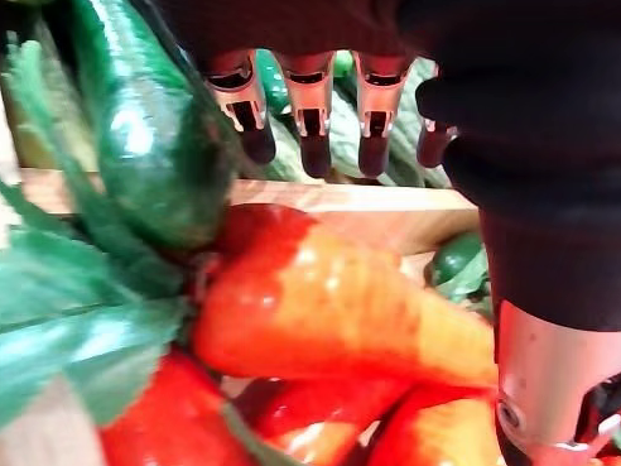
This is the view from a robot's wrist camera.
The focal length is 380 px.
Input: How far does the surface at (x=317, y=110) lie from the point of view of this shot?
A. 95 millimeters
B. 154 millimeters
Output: B
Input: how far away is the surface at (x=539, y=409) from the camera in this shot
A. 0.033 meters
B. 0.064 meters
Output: B
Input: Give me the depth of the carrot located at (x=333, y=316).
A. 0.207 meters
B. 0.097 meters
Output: B
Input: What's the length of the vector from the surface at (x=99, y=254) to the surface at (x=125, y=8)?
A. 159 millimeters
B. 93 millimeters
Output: B
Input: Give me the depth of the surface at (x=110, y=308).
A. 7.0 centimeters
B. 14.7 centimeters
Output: A
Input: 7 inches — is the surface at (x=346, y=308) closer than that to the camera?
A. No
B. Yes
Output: B
